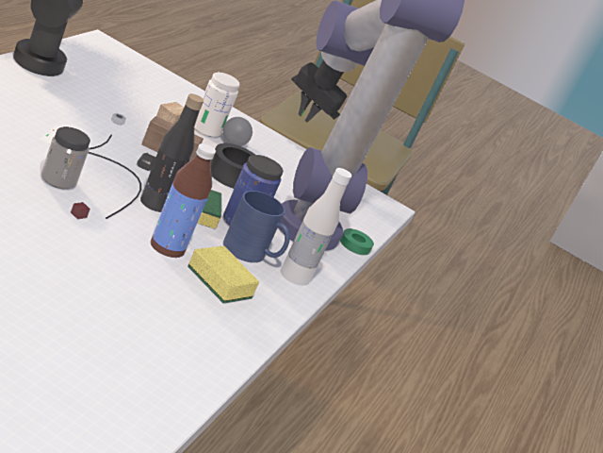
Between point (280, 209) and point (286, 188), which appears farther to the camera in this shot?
point (286, 188)

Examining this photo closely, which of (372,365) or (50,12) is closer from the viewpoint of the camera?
(50,12)

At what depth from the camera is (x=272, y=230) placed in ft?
6.593

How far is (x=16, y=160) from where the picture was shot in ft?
6.588

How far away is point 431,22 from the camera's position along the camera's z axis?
1.921 metres

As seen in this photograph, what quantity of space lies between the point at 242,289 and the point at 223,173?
42.6 centimetres

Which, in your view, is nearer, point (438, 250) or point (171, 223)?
point (171, 223)

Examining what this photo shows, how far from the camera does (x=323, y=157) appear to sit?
211.9cm

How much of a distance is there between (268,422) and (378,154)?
1010 mm

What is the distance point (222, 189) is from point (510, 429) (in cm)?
148.2

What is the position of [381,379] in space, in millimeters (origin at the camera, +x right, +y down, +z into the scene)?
(236, 453, 3242)

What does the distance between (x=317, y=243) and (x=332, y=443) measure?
41.50 inches

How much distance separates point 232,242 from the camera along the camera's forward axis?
2020 mm

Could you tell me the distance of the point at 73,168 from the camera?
6.447ft

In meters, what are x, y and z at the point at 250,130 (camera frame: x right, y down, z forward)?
(-0.113, -0.210, 2.409)

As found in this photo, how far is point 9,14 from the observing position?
175.34 inches

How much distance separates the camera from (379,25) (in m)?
2.039
